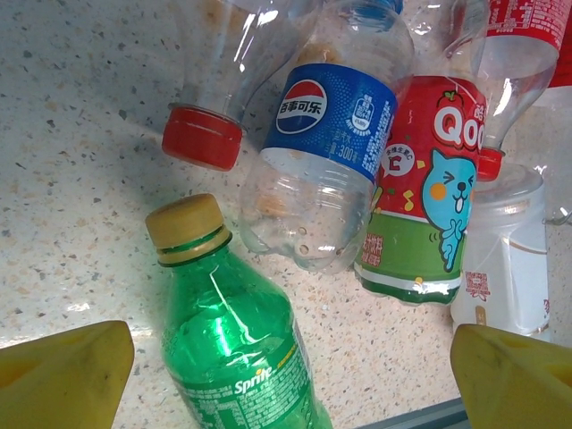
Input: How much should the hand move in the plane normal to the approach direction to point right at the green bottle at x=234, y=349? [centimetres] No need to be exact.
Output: 2 centimetres left, 3 centimetres down.
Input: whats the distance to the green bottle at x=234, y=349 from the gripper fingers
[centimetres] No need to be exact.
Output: Approx. 5 centimetres.
